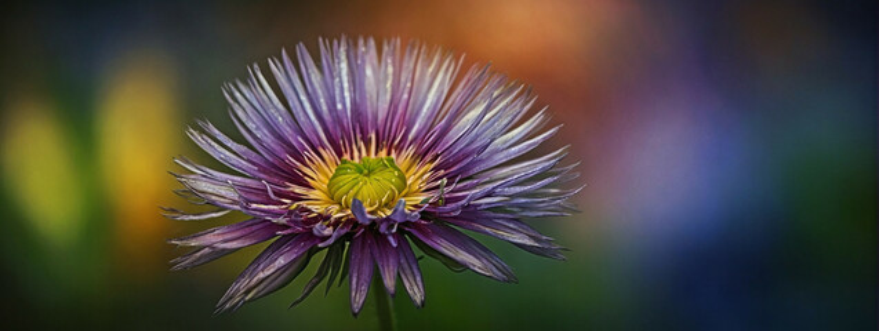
Going by longest dimension, the larger of the yellow flower center seen at 363,179 and the flower head is the flower head.
To fit around the purple petal seen at 232,235, the fingers should spread 0.3cm.
